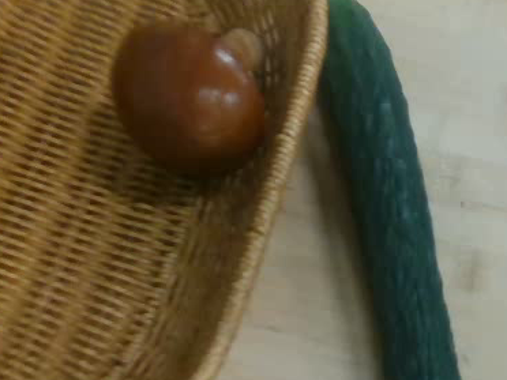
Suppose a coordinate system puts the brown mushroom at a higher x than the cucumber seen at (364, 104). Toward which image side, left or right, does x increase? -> Left.
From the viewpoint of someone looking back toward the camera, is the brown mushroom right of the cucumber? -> Yes.
